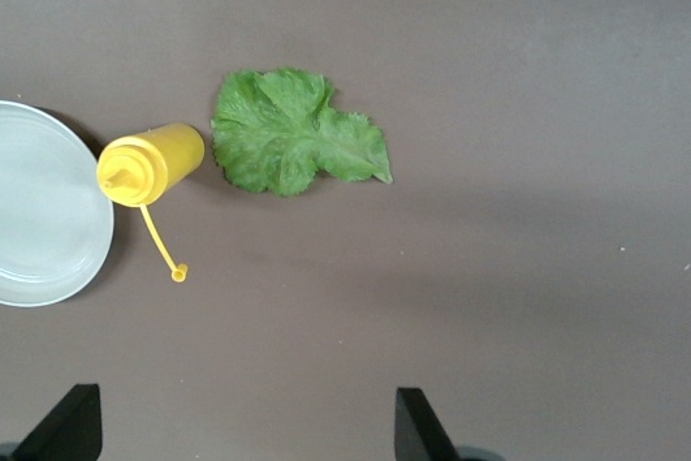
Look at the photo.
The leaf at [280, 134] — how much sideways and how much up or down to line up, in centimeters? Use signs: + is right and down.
0.9, -9.8
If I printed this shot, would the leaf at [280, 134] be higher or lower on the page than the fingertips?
higher
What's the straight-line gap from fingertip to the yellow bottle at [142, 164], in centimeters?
19.8
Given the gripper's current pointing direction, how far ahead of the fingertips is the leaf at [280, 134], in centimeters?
29.4
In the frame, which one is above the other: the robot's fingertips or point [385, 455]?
the robot's fingertips
